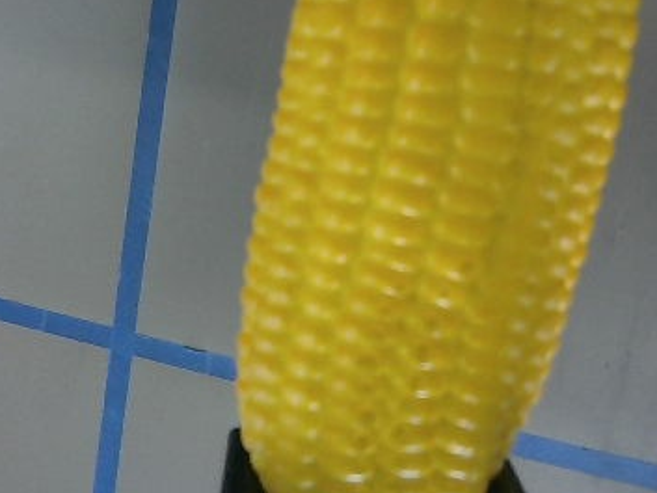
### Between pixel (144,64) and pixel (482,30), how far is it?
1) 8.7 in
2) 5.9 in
1)

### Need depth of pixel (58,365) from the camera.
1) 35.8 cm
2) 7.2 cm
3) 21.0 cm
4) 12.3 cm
1)

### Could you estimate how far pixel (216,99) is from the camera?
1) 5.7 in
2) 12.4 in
2)

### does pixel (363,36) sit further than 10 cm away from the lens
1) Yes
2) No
1)

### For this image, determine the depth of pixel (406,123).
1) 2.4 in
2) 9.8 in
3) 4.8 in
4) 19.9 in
3)

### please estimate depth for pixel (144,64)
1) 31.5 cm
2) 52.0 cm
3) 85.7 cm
1)

